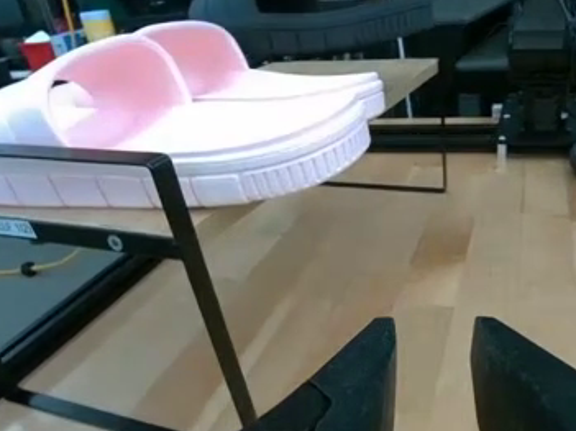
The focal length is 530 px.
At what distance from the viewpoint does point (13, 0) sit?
362.0 centimetres

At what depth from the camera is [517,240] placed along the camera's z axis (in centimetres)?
46.6

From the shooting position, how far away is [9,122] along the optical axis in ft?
0.887

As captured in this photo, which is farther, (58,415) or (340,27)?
(340,27)

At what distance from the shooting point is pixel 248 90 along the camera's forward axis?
0.349m

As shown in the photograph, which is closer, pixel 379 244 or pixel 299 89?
pixel 299 89

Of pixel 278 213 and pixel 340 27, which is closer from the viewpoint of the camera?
pixel 340 27

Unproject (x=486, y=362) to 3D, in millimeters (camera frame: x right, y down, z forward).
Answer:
(33, 25, 84)

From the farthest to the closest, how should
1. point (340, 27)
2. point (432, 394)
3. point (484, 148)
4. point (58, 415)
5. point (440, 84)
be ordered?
point (440, 84) > point (484, 148) > point (340, 27) > point (58, 415) > point (432, 394)

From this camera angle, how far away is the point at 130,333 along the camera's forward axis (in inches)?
17.46

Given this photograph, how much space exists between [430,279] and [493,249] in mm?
73

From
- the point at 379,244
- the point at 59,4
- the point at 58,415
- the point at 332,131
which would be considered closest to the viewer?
the point at 332,131

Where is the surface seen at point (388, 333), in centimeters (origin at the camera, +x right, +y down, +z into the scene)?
(1.8, 2.1, 9.2)

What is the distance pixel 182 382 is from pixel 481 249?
274 mm

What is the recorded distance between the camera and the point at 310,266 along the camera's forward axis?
19.42 inches

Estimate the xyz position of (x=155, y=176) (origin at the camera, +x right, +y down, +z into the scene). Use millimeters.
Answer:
(-49, -15, 218)

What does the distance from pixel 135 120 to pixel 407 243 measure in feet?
0.918

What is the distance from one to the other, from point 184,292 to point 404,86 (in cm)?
26.3

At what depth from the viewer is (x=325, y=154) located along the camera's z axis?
234 mm

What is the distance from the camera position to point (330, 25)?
0.422 meters

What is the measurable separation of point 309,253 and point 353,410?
1.489ft

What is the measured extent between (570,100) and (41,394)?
2.266 feet

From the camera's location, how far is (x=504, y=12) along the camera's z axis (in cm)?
111.0
